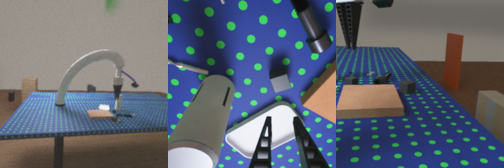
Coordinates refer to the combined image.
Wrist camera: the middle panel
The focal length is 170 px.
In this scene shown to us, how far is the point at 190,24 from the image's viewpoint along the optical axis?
0.235 metres

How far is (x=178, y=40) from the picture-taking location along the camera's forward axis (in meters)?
0.248

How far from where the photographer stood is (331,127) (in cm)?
32.2

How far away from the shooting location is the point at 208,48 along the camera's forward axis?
25.1 centimetres

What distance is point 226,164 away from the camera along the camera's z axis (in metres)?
0.390

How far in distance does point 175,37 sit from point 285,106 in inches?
7.67

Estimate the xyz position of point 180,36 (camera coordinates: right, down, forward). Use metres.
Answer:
(-0.097, -0.066, 0.245)

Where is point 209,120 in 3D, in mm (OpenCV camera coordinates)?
(-44, 39, 187)

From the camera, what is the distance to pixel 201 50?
253mm

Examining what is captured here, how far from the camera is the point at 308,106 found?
0.889 feet

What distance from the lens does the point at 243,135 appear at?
33.6 cm
